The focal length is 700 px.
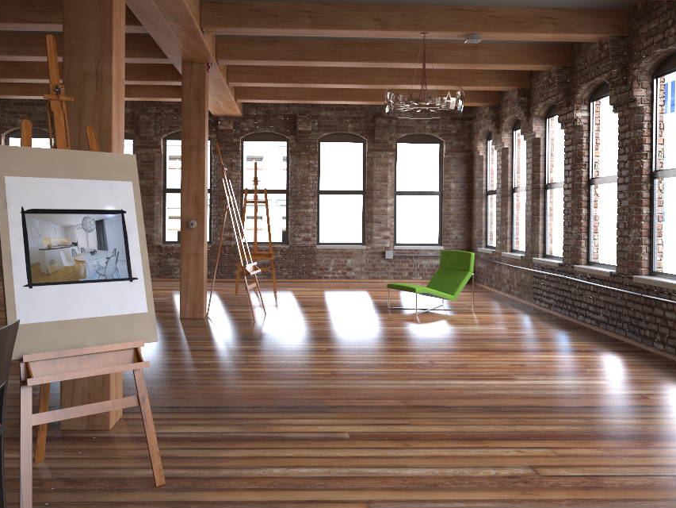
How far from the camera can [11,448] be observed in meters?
3.77

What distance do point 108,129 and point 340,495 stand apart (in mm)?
2376

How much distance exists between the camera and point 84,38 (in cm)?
396

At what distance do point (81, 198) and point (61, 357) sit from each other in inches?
29.3

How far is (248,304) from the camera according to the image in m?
9.88

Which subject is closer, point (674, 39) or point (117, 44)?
point (117, 44)

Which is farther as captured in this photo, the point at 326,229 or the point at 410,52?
the point at 326,229

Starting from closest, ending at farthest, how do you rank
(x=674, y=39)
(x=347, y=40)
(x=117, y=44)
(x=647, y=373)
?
(x=117, y=44)
(x=647, y=373)
(x=674, y=39)
(x=347, y=40)

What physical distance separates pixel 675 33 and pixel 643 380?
308 centimetres

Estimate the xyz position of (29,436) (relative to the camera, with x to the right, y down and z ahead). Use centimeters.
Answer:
(-129, 76, 294)

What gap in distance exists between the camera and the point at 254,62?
333 inches

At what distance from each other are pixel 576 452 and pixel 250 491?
180 centimetres

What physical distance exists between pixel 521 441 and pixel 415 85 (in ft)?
12.6

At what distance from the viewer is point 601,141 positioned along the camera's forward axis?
832 centimetres

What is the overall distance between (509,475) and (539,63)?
632cm

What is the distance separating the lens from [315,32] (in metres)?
7.04

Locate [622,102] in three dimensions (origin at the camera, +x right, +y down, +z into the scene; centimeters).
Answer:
(298, -158, 737)

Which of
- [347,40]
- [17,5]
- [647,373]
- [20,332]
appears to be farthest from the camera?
[347,40]

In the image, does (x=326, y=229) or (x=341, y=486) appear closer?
(x=341, y=486)

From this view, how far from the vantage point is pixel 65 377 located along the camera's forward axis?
9.90ft

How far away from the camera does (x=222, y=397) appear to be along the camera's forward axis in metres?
4.88

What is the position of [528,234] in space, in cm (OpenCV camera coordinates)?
(278, -29, 1029)

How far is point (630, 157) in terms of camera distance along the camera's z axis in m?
7.23
